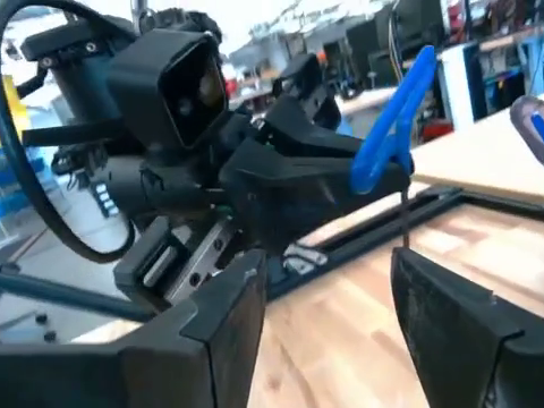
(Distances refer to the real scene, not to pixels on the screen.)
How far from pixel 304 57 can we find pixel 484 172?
63.9cm

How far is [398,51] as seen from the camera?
12.236ft

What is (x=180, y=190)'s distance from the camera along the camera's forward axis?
207mm

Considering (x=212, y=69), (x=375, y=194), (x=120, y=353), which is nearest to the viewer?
(x=120, y=353)

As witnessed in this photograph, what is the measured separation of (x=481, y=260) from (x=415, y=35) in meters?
3.768

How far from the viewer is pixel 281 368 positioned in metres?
0.419

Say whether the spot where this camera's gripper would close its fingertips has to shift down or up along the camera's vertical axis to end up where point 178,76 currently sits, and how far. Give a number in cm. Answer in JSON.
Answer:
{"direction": "up", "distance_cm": 7.9}

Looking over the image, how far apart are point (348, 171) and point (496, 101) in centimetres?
334.6

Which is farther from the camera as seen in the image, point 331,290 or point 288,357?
point 331,290

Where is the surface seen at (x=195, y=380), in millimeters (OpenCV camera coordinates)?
(-11, 24, 52)

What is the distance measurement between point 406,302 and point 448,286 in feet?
0.069

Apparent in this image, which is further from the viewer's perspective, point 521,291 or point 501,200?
point 501,200

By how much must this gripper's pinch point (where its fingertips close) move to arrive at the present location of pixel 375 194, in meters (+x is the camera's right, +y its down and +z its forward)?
(0.029, -0.022, 0.055)

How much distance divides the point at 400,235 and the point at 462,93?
5.127 ft

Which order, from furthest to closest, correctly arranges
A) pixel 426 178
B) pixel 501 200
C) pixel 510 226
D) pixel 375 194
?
1. pixel 426 178
2. pixel 501 200
3. pixel 510 226
4. pixel 375 194

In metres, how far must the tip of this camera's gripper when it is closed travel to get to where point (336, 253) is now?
0.502

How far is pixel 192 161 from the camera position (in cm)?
19.7

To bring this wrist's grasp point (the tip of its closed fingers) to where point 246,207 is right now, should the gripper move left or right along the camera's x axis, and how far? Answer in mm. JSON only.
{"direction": "left", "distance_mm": 30}

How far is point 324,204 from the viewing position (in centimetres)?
17.5

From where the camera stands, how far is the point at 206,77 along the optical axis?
197mm

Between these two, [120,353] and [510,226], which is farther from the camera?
[510,226]

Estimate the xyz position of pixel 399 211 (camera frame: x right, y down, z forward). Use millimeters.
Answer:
(234, 13, 658)

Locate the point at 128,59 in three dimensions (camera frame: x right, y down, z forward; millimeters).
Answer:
(-68, -69, 179)

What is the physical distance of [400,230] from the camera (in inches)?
23.98

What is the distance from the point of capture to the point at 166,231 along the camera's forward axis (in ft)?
0.566

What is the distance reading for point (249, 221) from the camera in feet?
0.591

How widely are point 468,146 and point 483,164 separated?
0.165 m
